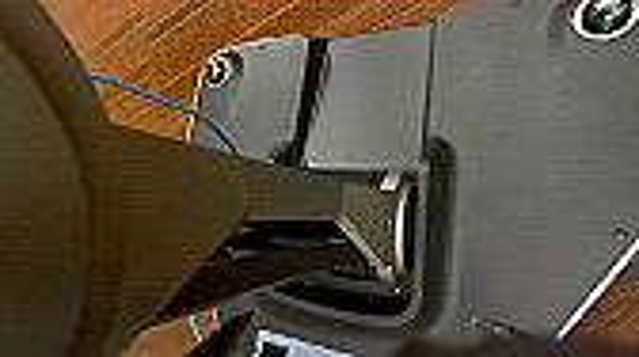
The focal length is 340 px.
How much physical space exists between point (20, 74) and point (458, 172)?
391mm

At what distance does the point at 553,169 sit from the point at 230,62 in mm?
496

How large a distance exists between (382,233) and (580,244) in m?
0.202

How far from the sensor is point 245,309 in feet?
1.590

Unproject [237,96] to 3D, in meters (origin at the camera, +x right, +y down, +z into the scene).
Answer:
(-0.136, -0.137, 0.577)

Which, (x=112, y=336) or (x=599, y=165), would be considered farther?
(x=599, y=165)

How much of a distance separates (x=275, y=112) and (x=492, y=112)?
301 mm

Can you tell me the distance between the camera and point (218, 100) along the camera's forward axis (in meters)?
0.592

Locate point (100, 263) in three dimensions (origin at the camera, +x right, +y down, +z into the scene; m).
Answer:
(-0.059, 0.023, 0.092)

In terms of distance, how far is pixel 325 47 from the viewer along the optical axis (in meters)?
0.564

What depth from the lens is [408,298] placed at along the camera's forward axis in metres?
0.402

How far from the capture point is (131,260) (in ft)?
0.352

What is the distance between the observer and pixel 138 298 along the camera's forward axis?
113 mm

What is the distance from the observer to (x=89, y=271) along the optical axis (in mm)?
90

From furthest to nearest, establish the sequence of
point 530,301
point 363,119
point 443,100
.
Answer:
1. point 363,119
2. point 443,100
3. point 530,301

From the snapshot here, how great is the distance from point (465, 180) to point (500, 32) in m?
0.189

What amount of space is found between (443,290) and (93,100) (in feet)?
1.176

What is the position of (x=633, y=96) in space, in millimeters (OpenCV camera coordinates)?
(317, -83, 346)

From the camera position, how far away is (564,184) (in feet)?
1.171

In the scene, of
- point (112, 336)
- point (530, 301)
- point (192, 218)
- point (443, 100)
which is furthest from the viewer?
point (443, 100)

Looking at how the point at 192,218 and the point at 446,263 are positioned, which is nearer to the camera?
the point at 192,218

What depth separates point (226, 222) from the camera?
14.7 centimetres
